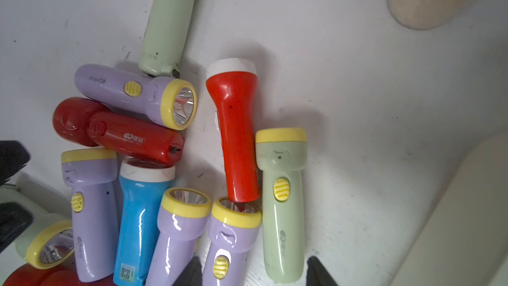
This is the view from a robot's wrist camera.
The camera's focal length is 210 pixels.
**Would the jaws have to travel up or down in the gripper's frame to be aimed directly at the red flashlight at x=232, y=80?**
Up.

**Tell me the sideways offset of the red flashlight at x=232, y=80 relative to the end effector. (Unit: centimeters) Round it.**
2 centimeters to the left.

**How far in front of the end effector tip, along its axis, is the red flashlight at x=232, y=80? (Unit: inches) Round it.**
5 inches.

